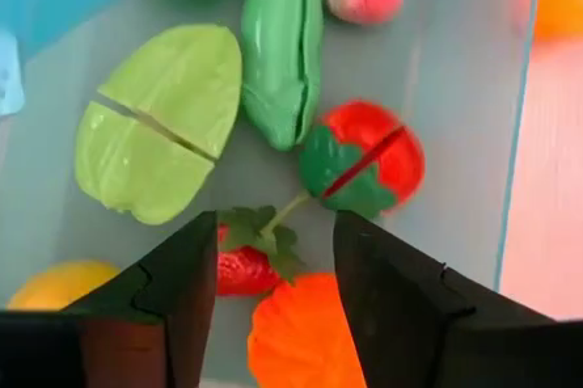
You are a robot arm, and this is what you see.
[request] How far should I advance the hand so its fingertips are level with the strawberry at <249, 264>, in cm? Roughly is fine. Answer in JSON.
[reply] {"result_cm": 3}
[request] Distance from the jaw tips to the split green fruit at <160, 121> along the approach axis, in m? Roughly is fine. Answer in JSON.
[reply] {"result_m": 0.04}
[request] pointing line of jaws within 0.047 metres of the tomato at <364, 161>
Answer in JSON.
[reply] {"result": true}
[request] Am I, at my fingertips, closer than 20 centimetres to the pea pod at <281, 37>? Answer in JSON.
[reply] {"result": true}
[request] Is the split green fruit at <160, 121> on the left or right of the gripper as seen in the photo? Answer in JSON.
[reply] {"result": "left"}
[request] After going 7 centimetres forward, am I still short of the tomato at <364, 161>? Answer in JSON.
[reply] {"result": false}
